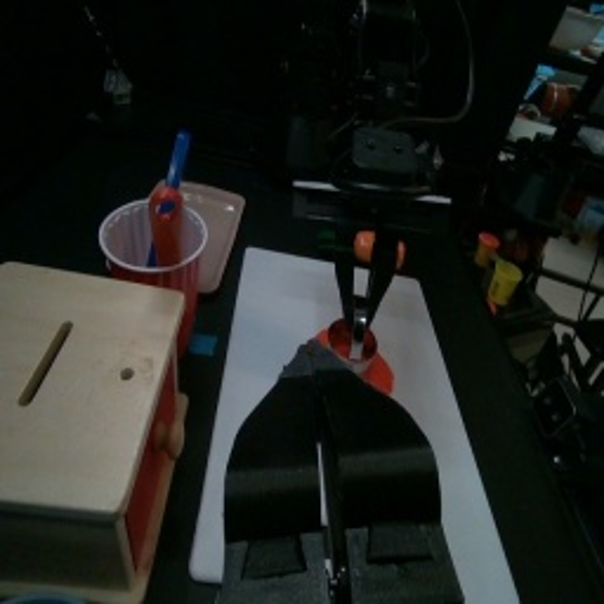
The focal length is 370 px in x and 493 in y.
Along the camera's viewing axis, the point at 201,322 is 45.2 centimetres out.
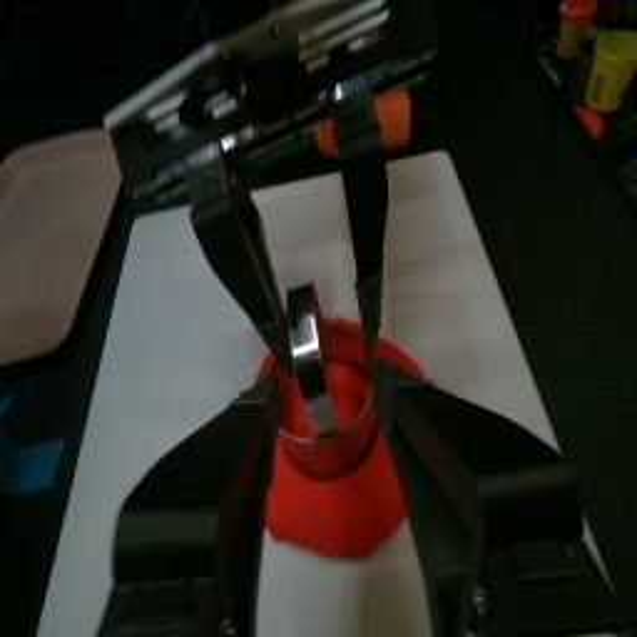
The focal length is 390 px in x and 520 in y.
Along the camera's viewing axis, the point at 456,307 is 26.9 centimetres out.
